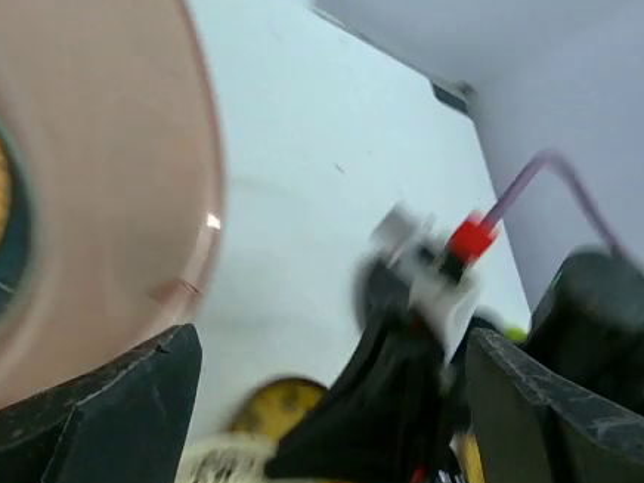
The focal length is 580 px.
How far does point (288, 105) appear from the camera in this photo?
62.7 centimetres

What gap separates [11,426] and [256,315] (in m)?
0.41

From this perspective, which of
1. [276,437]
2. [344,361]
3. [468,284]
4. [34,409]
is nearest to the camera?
[34,409]

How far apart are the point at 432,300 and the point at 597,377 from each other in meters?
0.09

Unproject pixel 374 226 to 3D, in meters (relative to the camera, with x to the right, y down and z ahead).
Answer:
(0.060, -0.016, 0.659)

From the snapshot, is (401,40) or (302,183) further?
(401,40)

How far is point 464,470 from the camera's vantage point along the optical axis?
1.948ft

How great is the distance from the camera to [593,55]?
913mm

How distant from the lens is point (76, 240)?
1.304ft

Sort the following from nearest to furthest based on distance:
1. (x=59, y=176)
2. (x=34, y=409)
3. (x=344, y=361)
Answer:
(x=34, y=409) < (x=59, y=176) < (x=344, y=361)

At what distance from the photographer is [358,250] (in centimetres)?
62.1

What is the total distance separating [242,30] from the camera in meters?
0.62

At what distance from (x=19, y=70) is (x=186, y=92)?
0.588ft

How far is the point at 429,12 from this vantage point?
2.760 ft

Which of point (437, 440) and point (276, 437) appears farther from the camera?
point (276, 437)

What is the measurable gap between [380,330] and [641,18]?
797mm

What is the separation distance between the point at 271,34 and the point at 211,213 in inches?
16.70

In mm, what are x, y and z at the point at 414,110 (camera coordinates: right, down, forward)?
(133, -187, 837)

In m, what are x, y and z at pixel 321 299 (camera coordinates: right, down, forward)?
(0.000, 0.055, 0.552)

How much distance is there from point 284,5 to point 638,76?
547 millimetres

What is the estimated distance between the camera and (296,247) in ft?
1.81

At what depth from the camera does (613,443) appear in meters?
0.07

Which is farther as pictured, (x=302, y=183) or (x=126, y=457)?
(x=302, y=183)
